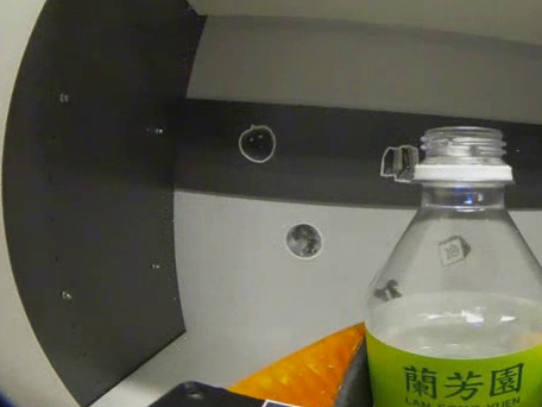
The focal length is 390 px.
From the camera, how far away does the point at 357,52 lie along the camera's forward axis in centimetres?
38.6

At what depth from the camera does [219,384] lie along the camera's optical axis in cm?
46.4

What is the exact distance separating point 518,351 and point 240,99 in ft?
1.286

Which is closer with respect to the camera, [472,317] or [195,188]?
[472,317]

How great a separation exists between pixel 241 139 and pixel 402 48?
0.691ft

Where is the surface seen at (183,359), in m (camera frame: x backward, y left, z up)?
(-0.466, 0.145, -0.227)

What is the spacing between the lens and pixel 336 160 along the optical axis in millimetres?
400

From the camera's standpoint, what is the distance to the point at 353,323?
0.416 metres

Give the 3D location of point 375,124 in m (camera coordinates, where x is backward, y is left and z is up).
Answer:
(-0.388, -0.108, 0.095)

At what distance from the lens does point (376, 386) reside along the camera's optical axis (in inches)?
4.39

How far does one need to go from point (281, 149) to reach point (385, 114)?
120 millimetres

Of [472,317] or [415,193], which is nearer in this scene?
[472,317]

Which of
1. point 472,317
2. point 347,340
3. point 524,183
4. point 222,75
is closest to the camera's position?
point 472,317

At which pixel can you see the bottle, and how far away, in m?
[460, 359], 0.085 m

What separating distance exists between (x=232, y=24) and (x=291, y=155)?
7.57 inches

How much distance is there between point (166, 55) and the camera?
0.368 m

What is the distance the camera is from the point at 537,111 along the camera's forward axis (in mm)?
347

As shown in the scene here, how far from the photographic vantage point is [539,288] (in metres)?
0.088
